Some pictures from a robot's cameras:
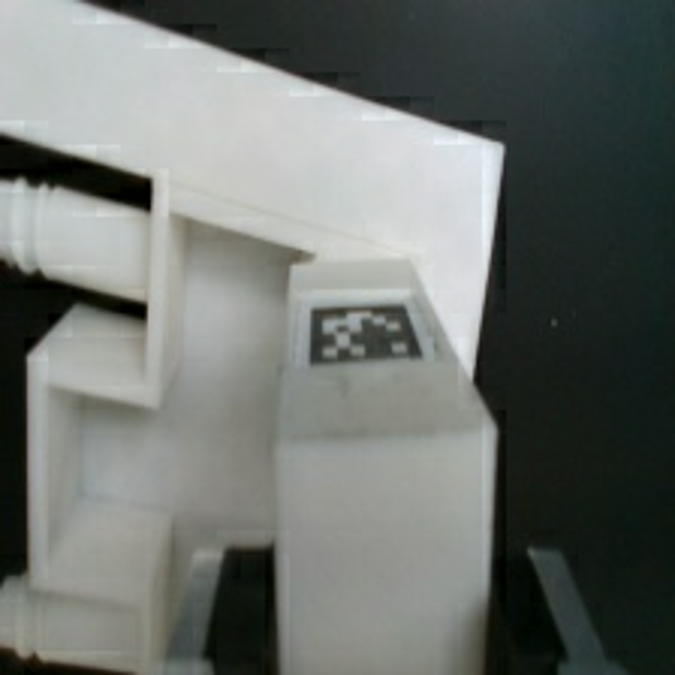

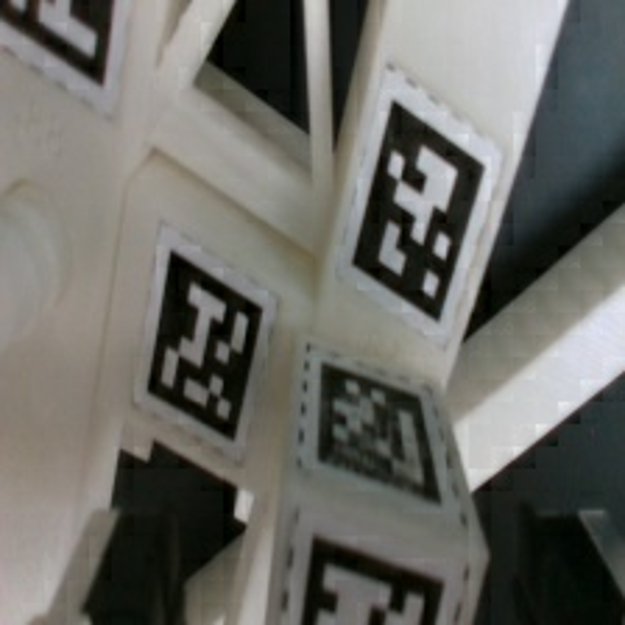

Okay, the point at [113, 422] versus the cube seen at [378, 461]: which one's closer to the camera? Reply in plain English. The nearer one is the cube seen at [378, 461].
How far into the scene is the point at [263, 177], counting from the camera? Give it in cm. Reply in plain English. That's 9.6 cm.
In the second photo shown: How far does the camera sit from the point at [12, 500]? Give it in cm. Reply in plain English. 10.1 cm from the camera.
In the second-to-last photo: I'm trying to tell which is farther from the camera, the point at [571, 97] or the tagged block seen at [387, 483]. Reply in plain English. Farther: the point at [571, 97]
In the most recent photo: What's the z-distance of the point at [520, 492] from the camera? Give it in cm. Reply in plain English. 22.1 cm, roughly.
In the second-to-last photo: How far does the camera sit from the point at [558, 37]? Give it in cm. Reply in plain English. It's about 15.9 cm away.
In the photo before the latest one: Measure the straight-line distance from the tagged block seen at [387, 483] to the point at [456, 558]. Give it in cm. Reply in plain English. 1.3 cm or so.
